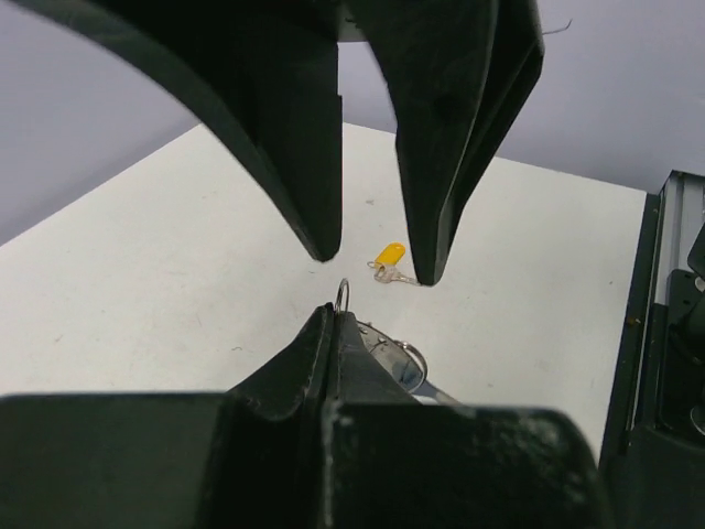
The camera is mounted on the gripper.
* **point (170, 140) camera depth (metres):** 0.747
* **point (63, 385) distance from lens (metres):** 0.403
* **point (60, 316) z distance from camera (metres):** 0.463
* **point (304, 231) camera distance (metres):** 0.148
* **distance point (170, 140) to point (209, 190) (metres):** 0.201
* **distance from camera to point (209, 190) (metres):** 0.620
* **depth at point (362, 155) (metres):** 0.663
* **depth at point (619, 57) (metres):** 0.532
